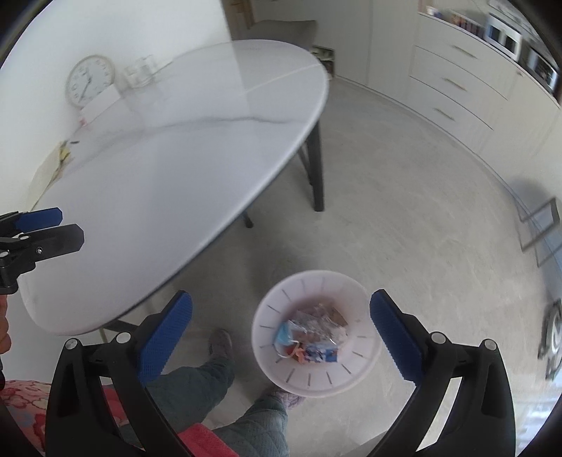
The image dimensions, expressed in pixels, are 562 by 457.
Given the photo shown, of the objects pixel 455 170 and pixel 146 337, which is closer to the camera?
pixel 146 337

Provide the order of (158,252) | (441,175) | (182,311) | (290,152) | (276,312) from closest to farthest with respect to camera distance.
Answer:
(182,311) → (158,252) → (290,152) → (276,312) → (441,175)

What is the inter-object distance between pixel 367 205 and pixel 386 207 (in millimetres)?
109

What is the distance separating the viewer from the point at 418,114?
137.4cm

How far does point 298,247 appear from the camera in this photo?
1.009 meters

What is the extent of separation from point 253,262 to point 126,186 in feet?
2.474

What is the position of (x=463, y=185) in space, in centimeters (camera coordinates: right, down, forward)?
(124.4, -31.5, 105.5)

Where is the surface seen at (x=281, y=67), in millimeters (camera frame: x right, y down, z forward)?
(3, -404, 422)

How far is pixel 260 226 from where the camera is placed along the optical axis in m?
1.085

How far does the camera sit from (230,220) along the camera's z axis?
0.237m

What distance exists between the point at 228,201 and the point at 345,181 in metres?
1.034

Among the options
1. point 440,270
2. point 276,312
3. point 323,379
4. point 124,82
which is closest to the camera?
point 323,379

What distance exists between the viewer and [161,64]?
67.0cm

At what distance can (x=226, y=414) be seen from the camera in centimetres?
68.8

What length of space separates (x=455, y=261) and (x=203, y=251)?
119.7 cm

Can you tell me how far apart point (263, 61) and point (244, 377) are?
1.136 m

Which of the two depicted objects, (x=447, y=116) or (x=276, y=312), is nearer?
(x=276, y=312)

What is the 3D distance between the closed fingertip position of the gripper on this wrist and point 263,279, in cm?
85.2

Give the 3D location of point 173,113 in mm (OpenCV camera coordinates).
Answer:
(-231, -256, 380)

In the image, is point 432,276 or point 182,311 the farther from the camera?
point 432,276

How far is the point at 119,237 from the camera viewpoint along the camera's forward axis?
247mm

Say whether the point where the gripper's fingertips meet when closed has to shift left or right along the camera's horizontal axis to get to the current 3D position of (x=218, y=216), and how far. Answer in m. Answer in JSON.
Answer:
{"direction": "left", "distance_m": 0.070}

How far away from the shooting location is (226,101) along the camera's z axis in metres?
0.363

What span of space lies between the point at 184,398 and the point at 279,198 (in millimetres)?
998

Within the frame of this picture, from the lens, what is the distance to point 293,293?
48.0 centimetres

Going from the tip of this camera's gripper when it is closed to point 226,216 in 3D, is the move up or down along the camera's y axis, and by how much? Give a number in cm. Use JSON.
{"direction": "up", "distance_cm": 5.4}

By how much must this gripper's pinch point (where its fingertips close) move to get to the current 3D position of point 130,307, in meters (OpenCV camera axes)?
(-0.179, 0.053, 0.072)
